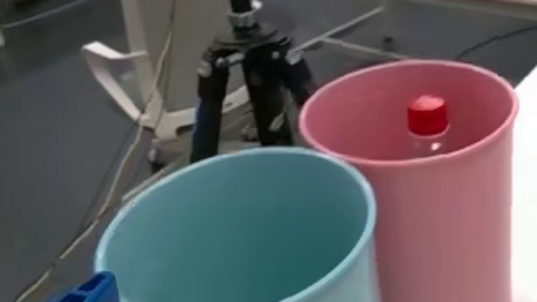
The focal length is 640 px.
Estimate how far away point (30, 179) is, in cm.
259.9
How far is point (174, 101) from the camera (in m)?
2.044
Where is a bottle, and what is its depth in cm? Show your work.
Position in the image: (429, 122)
Endpoints: (408, 126), (448, 126)
Apparent size = 448 − 408 = 40 px
True size ≈ 3.2 cm
Distance = focal length × true size / apparent size = 640 × 3.2 / 40 = 51.2 cm
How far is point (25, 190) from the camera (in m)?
2.524
